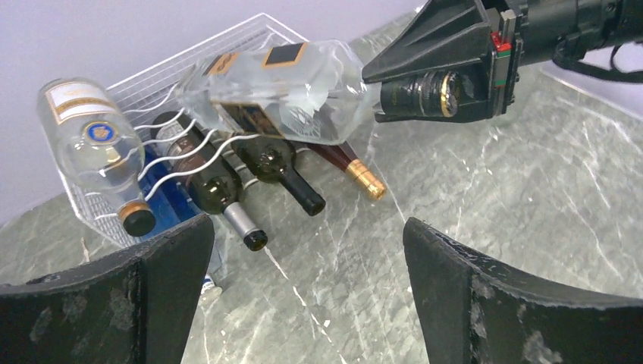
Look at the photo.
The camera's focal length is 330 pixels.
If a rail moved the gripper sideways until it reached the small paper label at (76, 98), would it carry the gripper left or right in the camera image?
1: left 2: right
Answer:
1: left
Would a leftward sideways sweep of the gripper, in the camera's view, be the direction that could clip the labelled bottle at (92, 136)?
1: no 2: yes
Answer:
2: yes
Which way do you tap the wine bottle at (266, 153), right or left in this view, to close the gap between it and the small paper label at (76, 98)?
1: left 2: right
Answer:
1: left
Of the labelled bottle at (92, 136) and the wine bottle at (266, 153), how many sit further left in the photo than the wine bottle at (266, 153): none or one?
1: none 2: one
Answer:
2: one
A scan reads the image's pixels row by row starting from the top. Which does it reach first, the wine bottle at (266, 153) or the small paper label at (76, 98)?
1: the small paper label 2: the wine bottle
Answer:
1: the small paper label
